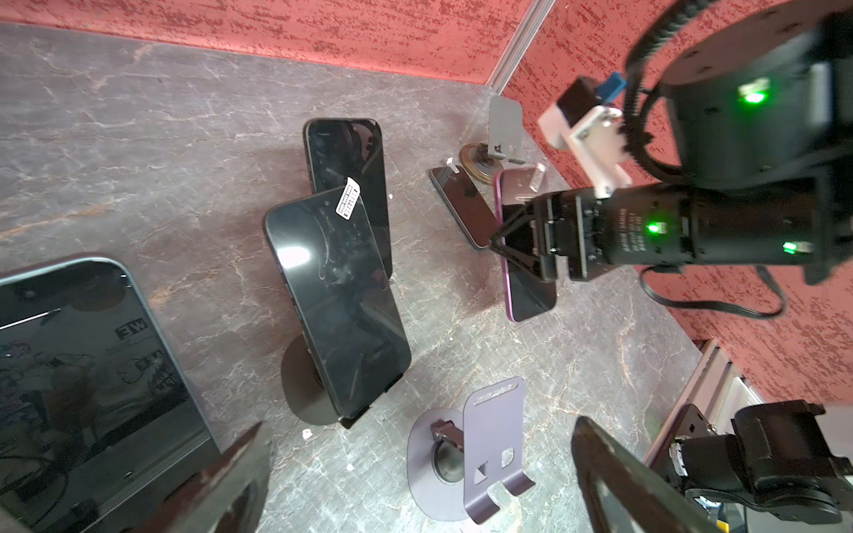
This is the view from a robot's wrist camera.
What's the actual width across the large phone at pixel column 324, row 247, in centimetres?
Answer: 7.0 centimetres
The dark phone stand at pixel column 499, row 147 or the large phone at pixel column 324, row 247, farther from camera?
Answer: the dark phone stand
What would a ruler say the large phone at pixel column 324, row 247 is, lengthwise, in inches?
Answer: 5.7 inches
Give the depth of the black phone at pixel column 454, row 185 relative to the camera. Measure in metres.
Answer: 0.478 metres
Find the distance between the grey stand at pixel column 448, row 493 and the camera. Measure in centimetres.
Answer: 26.5 centimetres
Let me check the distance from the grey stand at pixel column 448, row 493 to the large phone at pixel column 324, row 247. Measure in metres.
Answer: 0.227 metres
